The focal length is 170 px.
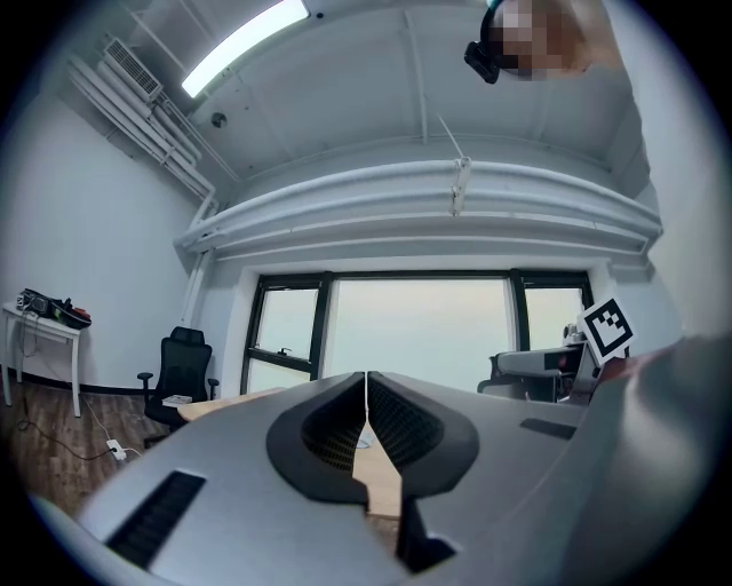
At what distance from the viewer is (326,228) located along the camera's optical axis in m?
1.362

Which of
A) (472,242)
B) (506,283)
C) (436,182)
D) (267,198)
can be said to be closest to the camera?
(436,182)

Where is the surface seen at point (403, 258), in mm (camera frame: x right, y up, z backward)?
(278, 234, -1228)

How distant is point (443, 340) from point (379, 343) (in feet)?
1.728

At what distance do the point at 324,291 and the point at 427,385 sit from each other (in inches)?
61.10

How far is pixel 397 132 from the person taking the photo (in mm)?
1457

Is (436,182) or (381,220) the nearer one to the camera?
(436,182)

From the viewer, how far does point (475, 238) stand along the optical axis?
3.624ft

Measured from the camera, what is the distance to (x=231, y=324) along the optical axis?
149.6 cm

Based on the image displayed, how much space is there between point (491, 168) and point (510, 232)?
0.622 metres

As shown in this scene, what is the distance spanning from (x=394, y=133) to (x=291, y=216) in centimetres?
147.5

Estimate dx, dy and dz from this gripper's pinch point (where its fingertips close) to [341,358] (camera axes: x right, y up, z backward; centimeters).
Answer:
(-21.6, -55.3, -134.3)

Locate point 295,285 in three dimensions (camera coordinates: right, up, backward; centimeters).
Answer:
(-72.0, 4.8, -172.1)

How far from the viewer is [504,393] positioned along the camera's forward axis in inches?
30.41

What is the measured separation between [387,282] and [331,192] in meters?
0.896

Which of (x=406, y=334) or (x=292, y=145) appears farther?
(x=292, y=145)

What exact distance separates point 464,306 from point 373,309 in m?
0.784

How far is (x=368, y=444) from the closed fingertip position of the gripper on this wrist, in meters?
0.721

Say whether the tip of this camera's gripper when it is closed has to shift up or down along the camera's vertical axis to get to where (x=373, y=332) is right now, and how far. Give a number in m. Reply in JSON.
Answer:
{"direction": "down", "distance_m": 0.311}

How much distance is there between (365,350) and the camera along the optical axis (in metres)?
1.424

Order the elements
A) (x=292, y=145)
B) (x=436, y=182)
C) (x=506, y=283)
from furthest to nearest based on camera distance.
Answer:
(x=292, y=145) > (x=506, y=283) > (x=436, y=182)

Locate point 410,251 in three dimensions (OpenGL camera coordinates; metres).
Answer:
(0.324, 0.281, -1.205)

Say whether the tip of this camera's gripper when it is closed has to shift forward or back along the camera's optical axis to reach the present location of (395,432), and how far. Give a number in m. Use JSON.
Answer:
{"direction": "back", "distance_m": 0.034}

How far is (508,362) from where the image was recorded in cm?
16.5

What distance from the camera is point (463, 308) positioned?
1.318 metres

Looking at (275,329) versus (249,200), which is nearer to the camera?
(249,200)

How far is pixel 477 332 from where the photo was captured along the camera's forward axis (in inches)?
48.62
